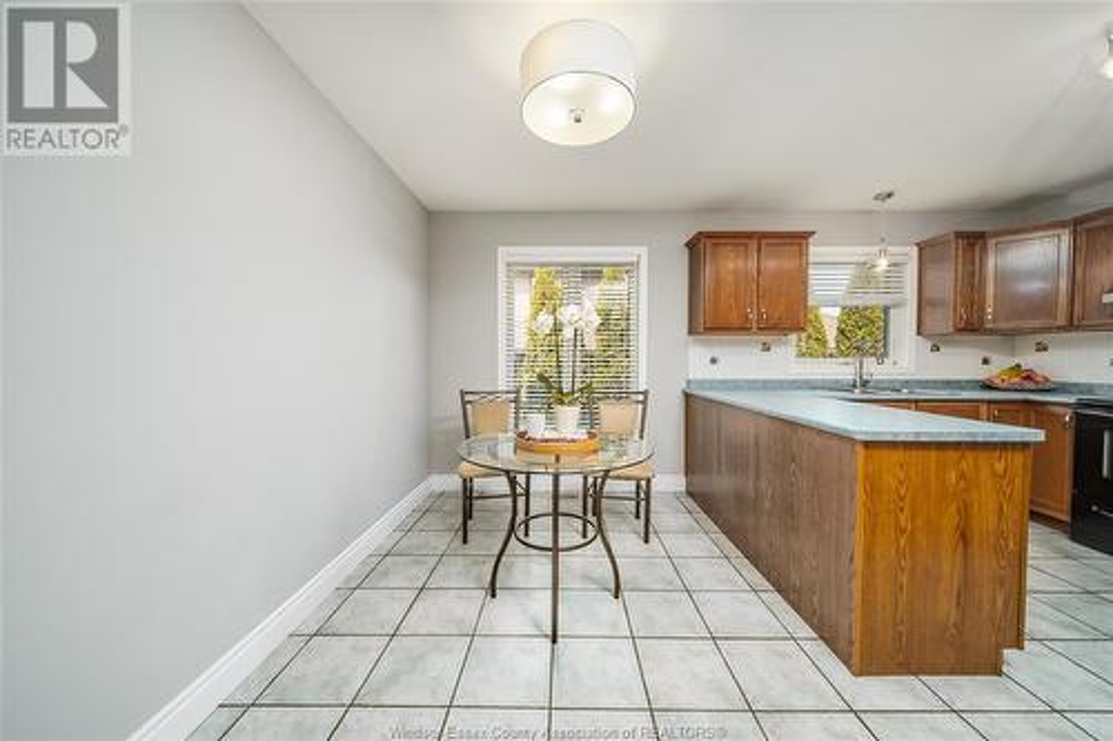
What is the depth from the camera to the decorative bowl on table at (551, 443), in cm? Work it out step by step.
Opposite edges: (515, 445), (599, 446)
Actual span across the line of sight ≈ 38.3 cm
Apparent span = √((599 − 515)² + (446 − 445)²) = 84 px
Focal length ≈ 420 px
Depth = focal length × actual span / apparent span = 420 × 38.3 / 84 = 191.5 cm
